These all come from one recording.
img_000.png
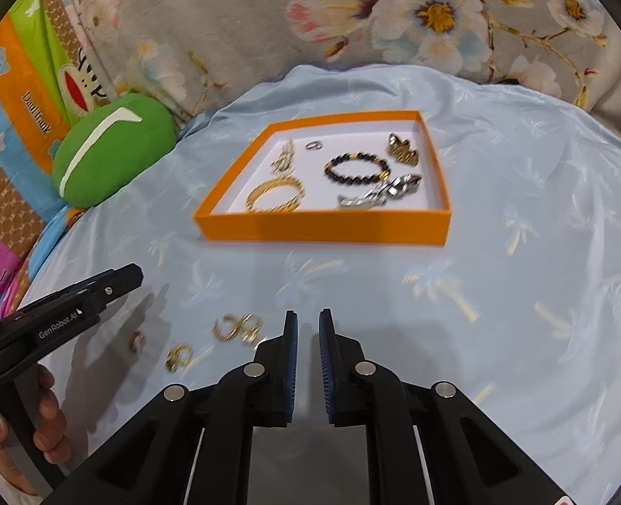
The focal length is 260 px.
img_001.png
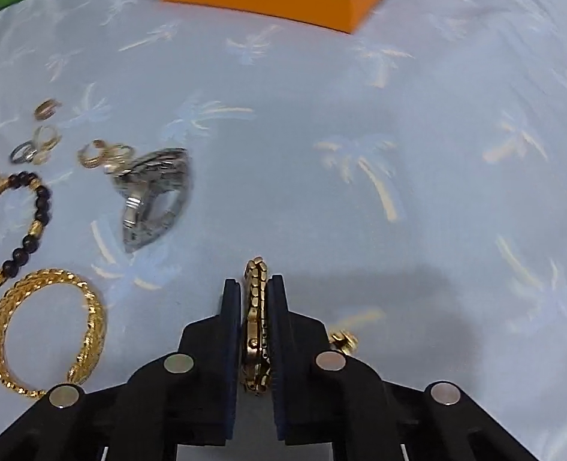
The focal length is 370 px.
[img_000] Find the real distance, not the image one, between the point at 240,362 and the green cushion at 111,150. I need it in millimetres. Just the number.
575
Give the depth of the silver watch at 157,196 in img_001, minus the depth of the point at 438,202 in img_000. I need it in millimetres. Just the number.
-27
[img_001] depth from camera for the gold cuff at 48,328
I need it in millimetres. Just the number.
129
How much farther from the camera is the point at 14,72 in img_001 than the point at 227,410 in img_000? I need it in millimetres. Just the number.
199
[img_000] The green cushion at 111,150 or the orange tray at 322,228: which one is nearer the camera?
orange tray
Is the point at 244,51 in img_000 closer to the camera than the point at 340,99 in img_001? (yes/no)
No
